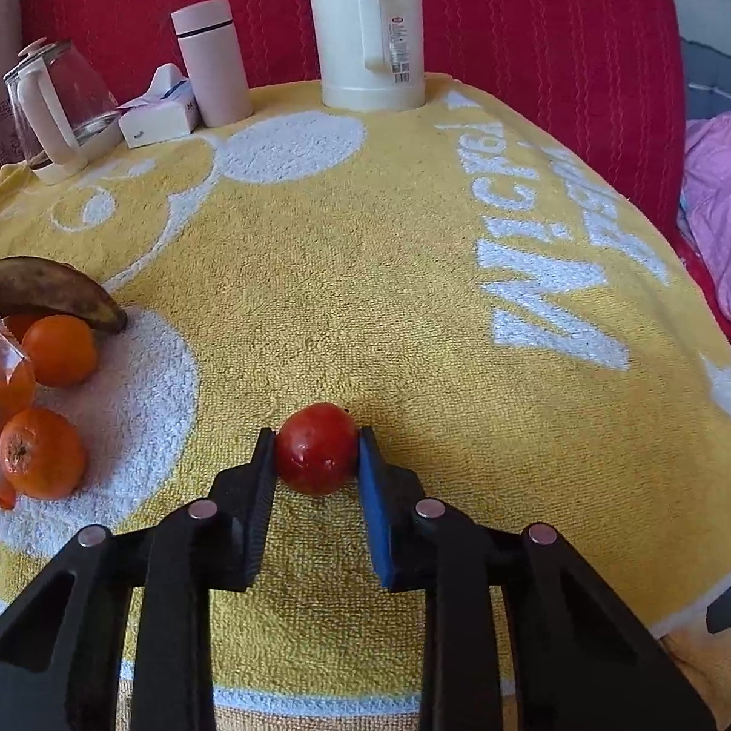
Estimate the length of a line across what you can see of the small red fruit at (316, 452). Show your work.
Actual size ≈ 3.0 cm
Edges: (316, 403), (316, 496)
Size in pixels = 496 − 403 = 93 px
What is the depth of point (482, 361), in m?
0.140
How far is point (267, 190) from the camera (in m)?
0.246
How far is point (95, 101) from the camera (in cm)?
35.0
